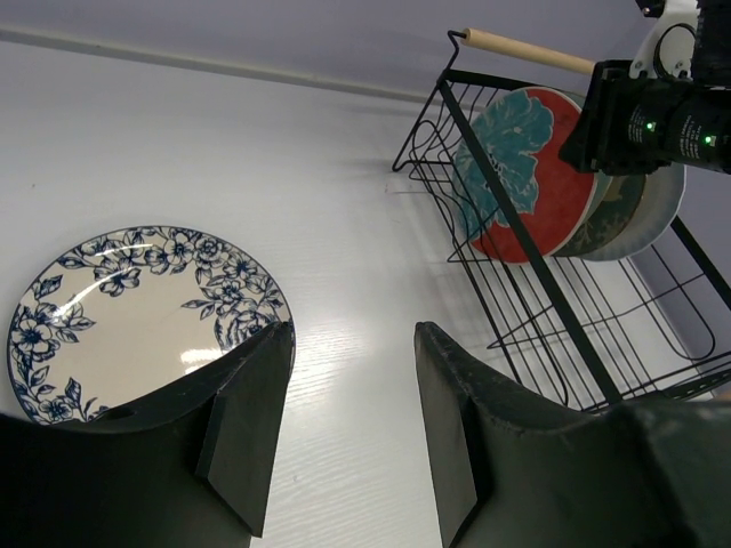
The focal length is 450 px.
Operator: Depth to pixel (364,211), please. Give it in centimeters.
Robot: Roughly 55.6cm from the viewpoint.
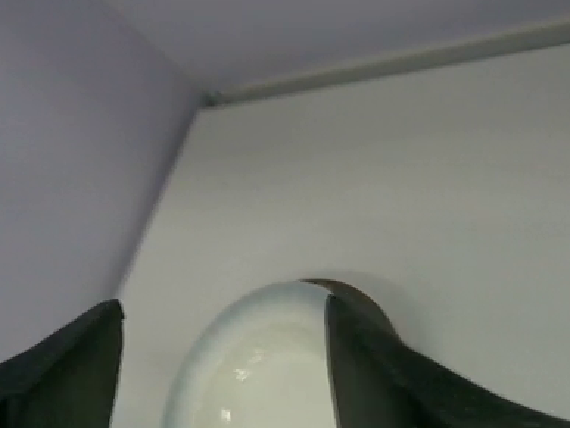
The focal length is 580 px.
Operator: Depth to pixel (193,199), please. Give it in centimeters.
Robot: Roughly 72.7cm from the viewpoint.
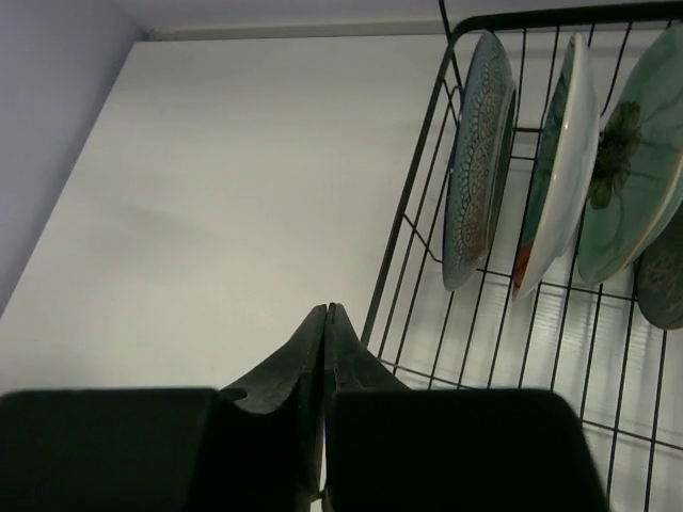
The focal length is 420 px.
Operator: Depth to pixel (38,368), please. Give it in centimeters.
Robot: Roughly 59.9cm from the viewpoint.
